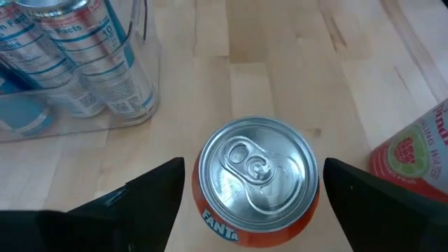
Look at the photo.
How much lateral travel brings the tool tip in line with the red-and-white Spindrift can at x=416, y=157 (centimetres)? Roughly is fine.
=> 13 centimetres right.
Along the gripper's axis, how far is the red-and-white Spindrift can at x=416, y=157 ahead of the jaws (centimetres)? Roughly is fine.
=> 5 centimetres.
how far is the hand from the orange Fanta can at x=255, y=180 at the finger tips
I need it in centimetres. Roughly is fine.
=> 1 centimetre.
